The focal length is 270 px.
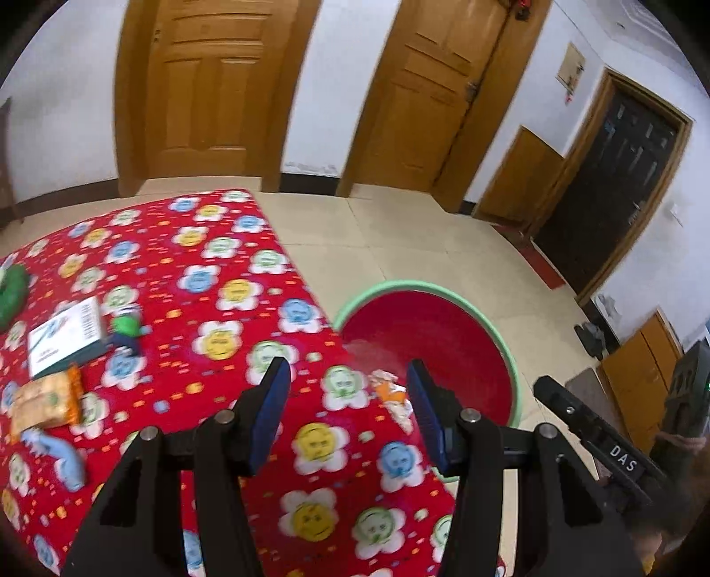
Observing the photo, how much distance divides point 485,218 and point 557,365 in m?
1.40

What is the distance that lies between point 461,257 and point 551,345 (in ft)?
2.52

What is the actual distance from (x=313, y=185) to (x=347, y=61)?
749 millimetres

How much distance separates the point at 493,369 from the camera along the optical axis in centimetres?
32.0

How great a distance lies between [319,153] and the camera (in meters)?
1.35

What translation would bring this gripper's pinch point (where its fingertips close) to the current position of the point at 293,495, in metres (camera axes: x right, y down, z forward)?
(-0.037, 0.092, 0.004)

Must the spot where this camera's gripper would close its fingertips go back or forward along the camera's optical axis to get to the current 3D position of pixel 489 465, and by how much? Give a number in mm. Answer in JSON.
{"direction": "back", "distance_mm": 78}

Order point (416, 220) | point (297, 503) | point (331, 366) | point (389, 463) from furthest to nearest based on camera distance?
point (416, 220) → point (331, 366) → point (389, 463) → point (297, 503)

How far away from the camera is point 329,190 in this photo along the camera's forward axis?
1550 mm

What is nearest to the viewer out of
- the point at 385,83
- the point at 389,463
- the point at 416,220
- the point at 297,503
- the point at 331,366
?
the point at 297,503

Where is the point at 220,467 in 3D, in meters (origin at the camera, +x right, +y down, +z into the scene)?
(-0.033, 0.044, 0.053)

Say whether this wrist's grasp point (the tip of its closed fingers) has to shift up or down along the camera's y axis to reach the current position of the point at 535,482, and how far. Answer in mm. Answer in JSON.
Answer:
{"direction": "down", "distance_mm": 17}

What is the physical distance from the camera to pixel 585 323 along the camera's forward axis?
1.47 m

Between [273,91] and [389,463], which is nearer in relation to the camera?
[389,463]

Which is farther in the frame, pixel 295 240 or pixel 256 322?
pixel 295 240

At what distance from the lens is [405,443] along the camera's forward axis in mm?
178

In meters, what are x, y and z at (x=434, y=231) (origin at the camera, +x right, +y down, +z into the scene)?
(0.522, -0.398, 1.655)

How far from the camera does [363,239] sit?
1.36 m

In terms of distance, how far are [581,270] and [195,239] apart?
2642 mm

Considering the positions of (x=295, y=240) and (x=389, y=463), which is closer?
(x=389, y=463)

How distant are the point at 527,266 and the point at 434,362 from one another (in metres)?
1.85

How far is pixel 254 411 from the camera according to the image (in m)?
0.08

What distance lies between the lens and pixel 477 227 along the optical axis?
1.93m

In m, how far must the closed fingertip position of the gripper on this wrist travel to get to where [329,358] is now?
0.09

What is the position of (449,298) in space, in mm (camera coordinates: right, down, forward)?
(131, 7, 351)

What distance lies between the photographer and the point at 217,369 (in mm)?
179

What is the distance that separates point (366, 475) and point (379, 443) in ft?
0.09
